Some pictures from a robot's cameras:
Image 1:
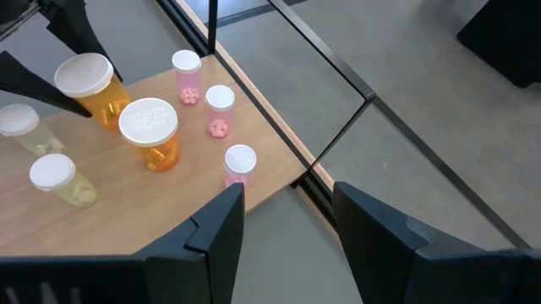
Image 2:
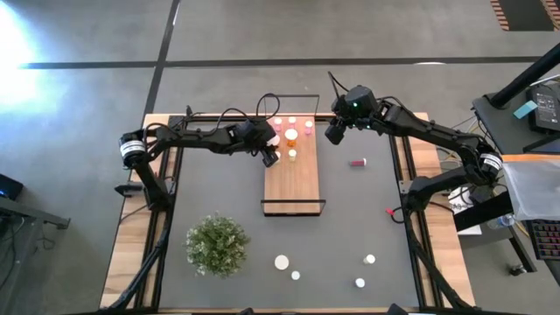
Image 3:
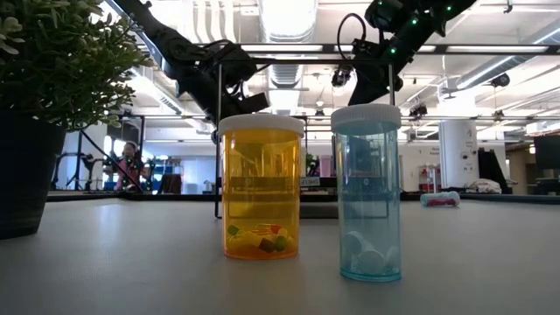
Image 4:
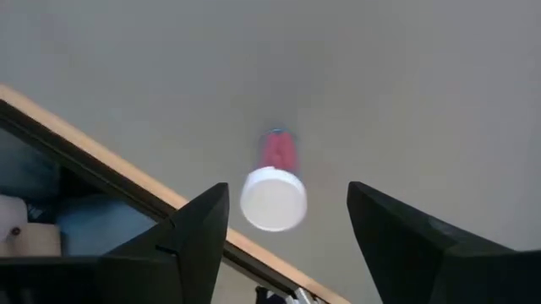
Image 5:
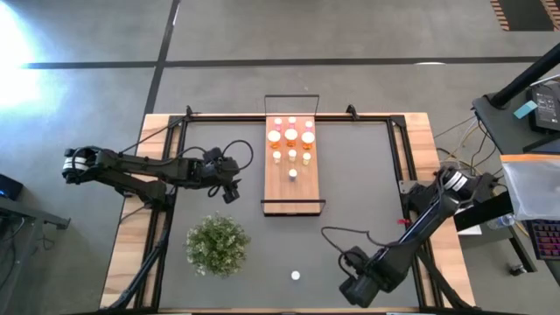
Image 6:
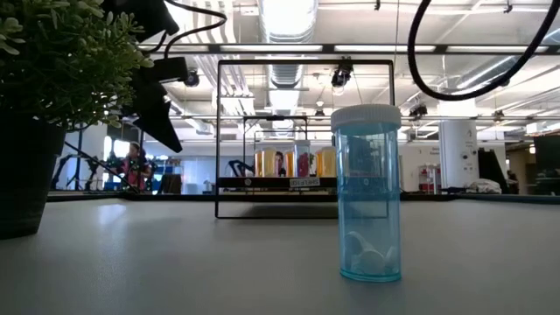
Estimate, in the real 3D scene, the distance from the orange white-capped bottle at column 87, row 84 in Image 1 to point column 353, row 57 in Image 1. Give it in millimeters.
1847 mm

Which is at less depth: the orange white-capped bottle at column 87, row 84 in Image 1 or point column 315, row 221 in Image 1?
the orange white-capped bottle at column 87, row 84 in Image 1

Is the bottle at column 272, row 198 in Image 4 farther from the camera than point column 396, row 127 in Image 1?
no

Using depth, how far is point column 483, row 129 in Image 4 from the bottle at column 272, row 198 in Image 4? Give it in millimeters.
126 mm

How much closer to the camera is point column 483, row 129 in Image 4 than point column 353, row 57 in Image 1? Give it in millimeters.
1675 mm

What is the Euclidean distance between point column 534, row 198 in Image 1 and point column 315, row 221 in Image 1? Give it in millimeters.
1857 mm

